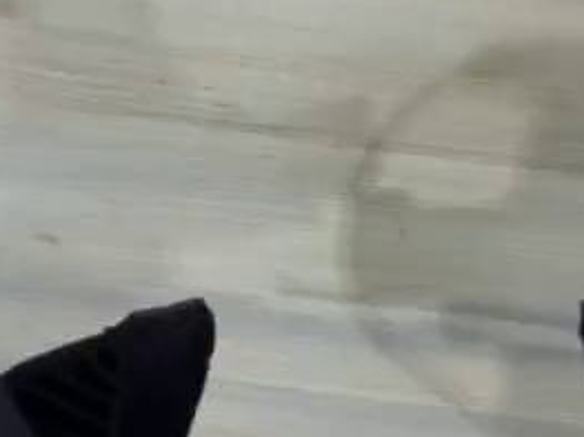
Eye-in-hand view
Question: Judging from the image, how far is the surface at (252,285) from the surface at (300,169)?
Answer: 2.9 in

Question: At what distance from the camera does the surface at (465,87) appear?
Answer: 17.4 in

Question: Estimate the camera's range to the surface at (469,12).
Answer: 17.2 in

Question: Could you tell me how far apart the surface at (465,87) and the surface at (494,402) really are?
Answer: 7.2 in

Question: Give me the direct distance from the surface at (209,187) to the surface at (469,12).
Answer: 6.8 in

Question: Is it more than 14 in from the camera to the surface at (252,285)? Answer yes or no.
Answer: yes

